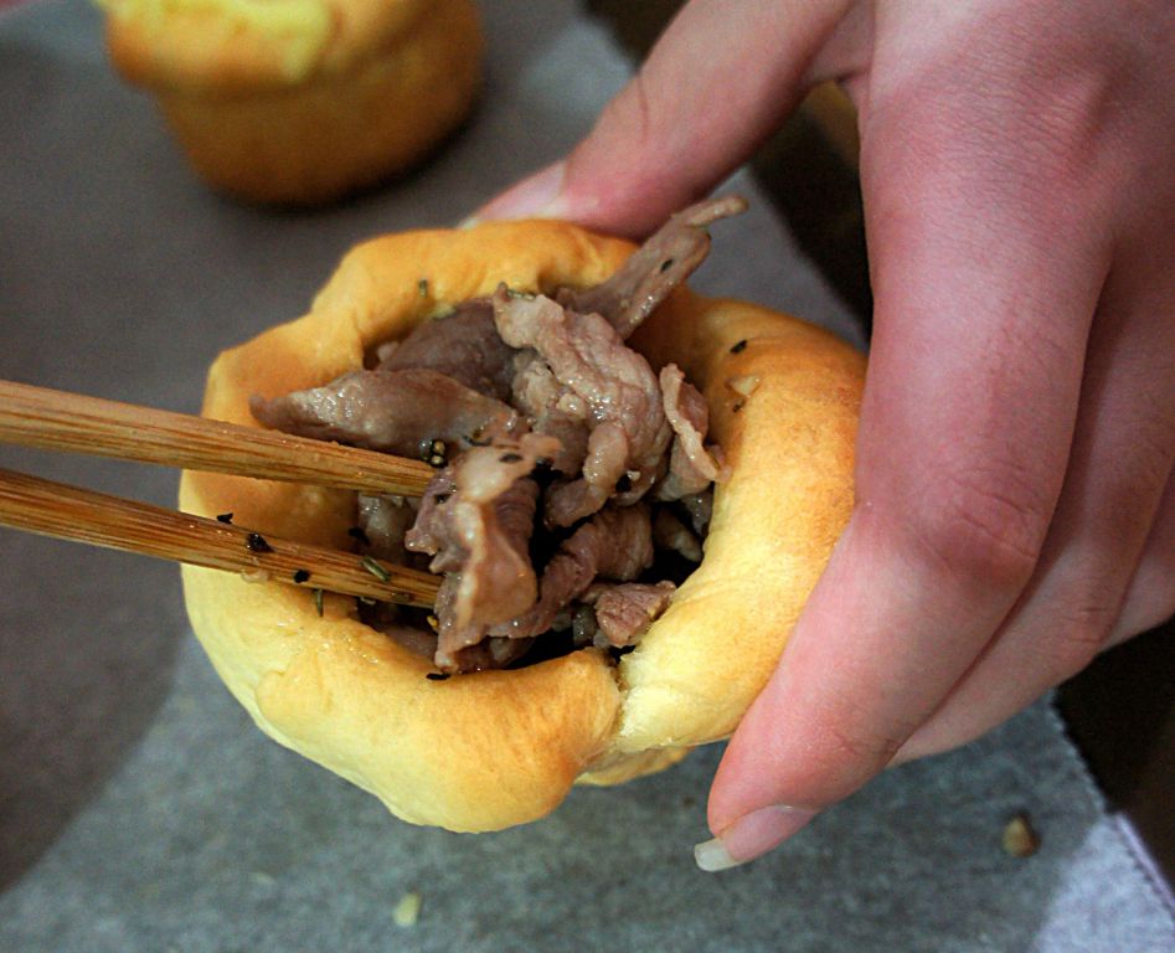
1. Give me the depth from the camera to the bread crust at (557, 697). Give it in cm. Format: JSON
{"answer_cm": 17.3}
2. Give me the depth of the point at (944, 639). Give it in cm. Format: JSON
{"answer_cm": 16.9}
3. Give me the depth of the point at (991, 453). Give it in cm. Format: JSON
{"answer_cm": 16.3}
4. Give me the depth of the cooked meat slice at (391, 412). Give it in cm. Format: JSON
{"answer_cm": 17.7}
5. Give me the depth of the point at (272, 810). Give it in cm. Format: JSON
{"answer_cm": 22.7}
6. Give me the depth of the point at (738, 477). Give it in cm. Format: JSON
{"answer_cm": 18.2}
